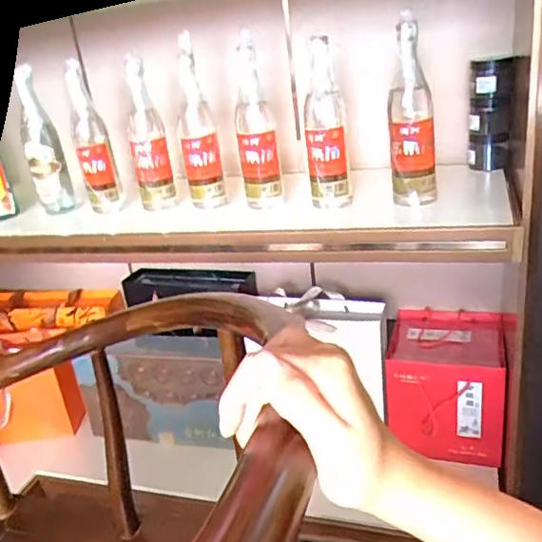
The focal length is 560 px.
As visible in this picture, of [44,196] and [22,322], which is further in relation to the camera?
[22,322]

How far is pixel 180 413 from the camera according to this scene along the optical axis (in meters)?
1.192

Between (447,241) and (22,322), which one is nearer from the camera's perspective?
(447,241)

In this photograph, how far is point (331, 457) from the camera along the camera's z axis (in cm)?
27.9

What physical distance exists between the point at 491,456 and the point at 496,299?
1.024 feet

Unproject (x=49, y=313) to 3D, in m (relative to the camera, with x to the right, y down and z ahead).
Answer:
(-0.537, 0.103, 1.370)

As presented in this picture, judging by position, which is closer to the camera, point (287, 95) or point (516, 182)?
point (516, 182)

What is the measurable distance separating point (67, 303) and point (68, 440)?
32.8cm

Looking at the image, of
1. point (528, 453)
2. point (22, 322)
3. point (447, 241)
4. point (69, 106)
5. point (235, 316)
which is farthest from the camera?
point (22, 322)

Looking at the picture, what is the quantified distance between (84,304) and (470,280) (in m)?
0.903

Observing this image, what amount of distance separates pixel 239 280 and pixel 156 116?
1.450 feet

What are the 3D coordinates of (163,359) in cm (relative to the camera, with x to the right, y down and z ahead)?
(-22.4, 18.5, 117.2)

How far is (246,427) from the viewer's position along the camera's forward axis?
1.007 ft

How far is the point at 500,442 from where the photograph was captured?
1.067 meters

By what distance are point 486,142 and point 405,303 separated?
395mm

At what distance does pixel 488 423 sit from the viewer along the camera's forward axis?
1053mm

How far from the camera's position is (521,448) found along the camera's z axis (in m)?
0.913

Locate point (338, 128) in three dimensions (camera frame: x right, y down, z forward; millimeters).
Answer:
(104, -218, 866)

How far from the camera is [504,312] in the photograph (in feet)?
3.876

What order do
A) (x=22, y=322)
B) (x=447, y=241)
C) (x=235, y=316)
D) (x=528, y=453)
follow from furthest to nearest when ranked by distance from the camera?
(x=22, y=322)
(x=528, y=453)
(x=447, y=241)
(x=235, y=316)

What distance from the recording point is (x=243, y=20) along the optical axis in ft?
3.680

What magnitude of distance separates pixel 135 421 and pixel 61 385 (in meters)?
0.181

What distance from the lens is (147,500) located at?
3.674 feet
